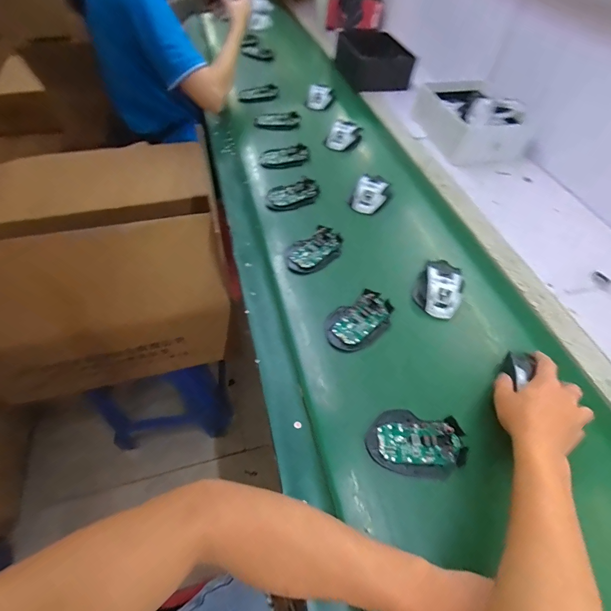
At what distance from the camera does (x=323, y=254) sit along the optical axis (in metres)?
0.595

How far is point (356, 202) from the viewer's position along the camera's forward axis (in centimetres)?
67.9

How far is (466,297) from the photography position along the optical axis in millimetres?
567

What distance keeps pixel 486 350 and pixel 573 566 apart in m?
0.337

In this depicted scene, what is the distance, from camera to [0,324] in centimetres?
55.2

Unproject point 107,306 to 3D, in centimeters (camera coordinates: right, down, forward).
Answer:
(-35.1, 0.1, 60.4)

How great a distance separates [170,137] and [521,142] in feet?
3.031

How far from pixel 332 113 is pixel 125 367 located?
2.727 feet

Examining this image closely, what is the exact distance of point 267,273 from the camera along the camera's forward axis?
22.85 inches

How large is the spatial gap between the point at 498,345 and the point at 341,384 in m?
0.256

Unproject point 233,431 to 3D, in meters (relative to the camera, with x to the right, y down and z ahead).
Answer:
(-0.256, 0.446, 1.212)

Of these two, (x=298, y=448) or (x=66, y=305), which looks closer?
(x=298, y=448)

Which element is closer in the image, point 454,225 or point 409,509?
point 409,509

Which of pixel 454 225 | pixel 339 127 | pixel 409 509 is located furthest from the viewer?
pixel 339 127

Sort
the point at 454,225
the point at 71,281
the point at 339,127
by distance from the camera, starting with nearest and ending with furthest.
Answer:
the point at 71,281
the point at 454,225
the point at 339,127

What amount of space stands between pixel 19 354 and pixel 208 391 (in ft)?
1.724

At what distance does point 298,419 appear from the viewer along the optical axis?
0.438 meters

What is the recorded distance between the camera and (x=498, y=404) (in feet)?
1.354

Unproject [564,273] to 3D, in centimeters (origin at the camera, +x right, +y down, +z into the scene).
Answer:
(45.8, -5.6, 60.4)

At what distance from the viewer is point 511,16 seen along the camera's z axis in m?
0.907

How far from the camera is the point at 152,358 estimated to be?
2.352 ft

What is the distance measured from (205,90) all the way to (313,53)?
626 mm

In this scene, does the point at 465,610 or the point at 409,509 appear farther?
the point at 409,509
